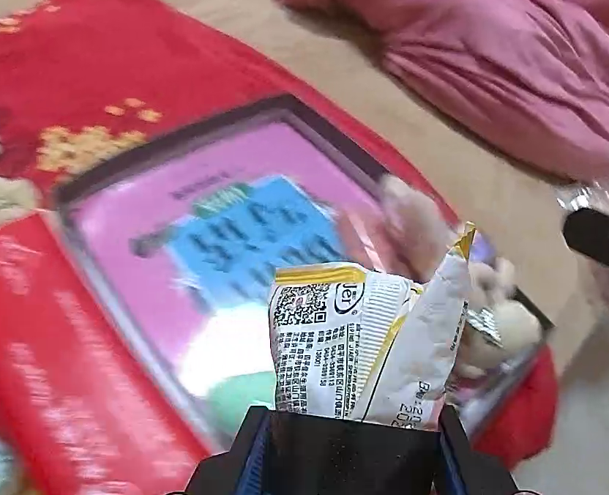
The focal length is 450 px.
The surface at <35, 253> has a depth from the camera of 8in.
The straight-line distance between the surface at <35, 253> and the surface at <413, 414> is 8in.
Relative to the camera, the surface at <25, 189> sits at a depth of 13in.
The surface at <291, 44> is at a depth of 21in.
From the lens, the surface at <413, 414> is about 4in away.
